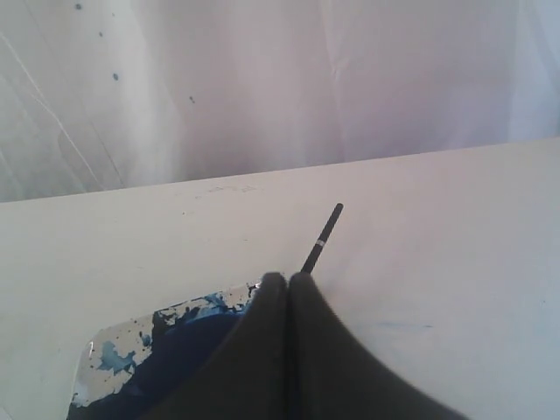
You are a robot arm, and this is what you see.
In the eye-in-hand camera, how far vertically is the paint dish at (138, 359) from the gripper's approach line? A rough figure will do. Tell me briefly.
=> It's 24 centimetres down.
sideways offset the paint dish at (138, 359) vs gripper
A rough figure will do. Tell me briefly.
=> My estimate is 14 centimetres to the left.
In the approach direction, what's the distance between the fingertips and the paint dish at (138, 359)? A rough figure will do. Tell me briefly.
=> The paint dish at (138, 359): 25 centimetres.
